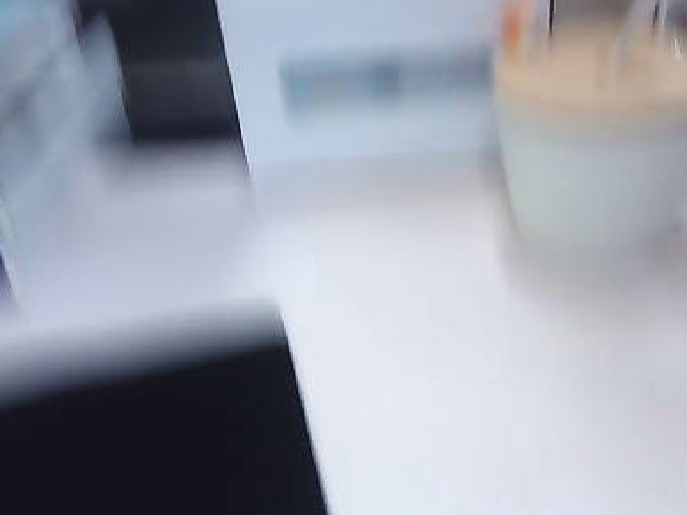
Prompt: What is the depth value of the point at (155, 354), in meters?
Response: Somewhere near 0.382m.

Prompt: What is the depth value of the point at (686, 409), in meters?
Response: Somewhere near 0.313m.

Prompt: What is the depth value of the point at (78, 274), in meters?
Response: Somewhere near 0.452m.

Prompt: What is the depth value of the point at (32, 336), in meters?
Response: Somewhere near 0.407m.

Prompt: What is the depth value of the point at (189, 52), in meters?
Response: Somewhere near 0.637m.

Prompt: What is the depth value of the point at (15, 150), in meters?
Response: Somewhere near 0.451m.

